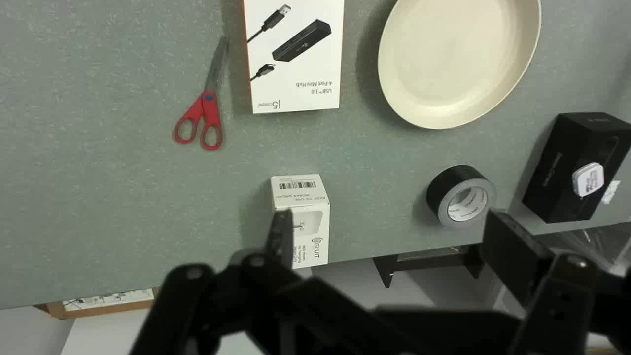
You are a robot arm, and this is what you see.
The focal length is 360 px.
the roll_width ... 11 centimetres
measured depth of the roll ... 72 centimetres
